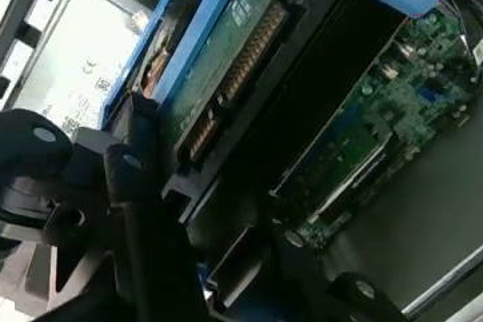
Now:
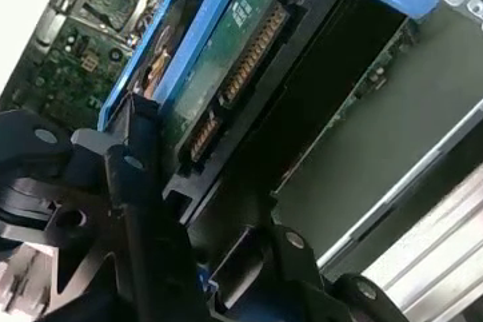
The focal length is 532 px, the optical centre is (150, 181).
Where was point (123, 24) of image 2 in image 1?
hidden
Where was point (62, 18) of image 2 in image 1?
hidden
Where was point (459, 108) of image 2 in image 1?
out of view
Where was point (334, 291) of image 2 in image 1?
on the gripper
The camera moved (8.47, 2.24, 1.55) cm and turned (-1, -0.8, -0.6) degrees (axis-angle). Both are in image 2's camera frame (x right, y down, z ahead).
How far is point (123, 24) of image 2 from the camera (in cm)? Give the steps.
In image 1: hidden, so can't triangulate
Depth by eye ≈ 42.4 cm
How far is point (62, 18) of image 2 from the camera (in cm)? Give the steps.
In image 1: hidden, so can't triangulate
Depth by eye ≈ 42.6 cm
